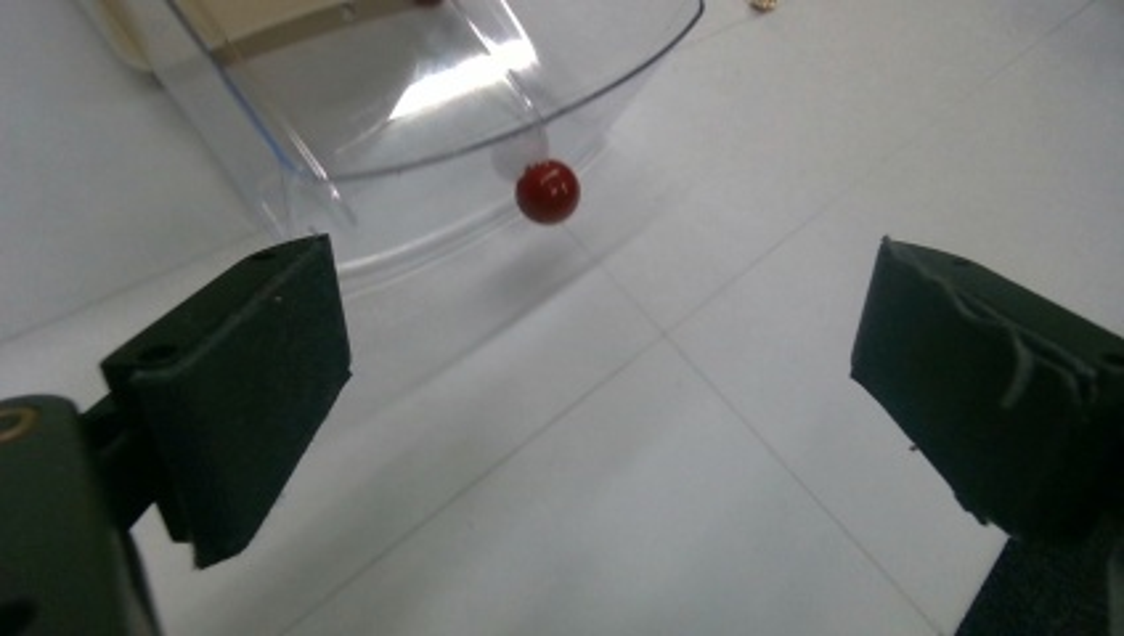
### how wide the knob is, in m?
0.017m

